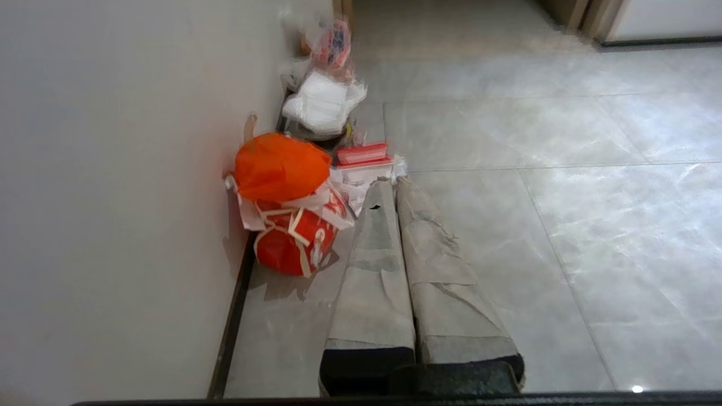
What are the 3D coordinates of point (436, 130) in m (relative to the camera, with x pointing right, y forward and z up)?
(0.263, 1.285, 0.276)

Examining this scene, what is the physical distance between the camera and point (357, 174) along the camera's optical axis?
1.05m

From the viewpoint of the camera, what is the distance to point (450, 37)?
71.30 inches

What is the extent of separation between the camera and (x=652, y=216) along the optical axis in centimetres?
98.0

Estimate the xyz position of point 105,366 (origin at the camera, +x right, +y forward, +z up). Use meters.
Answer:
(-0.302, 0.431, -0.186)

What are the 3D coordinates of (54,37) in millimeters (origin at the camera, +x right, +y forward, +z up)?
(-315, 376, 177)

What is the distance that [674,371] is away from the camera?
2.344 feet

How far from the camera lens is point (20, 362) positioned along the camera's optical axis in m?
0.33

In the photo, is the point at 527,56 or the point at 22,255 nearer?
the point at 22,255

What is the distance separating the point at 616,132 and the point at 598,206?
15.47 inches

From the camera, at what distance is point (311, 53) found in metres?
1.35

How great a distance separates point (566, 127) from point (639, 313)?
0.70 meters

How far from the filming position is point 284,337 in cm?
79.7

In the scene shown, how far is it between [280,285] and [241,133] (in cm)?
38.5

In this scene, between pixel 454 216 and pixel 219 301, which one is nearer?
pixel 219 301

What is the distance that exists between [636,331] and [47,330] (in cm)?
98.9

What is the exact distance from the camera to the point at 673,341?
2.467ft

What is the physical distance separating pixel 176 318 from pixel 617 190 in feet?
3.80

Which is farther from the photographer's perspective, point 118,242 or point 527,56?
point 527,56

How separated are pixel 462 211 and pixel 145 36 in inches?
32.09

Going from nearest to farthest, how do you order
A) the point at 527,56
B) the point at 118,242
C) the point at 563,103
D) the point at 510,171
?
the point at 118,242 → the point at 510,171 → the point at 563,103 → the point at 527,56

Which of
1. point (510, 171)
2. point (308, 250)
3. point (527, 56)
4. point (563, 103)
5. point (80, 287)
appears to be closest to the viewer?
point (80, 287)

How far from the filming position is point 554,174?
43.58 inches
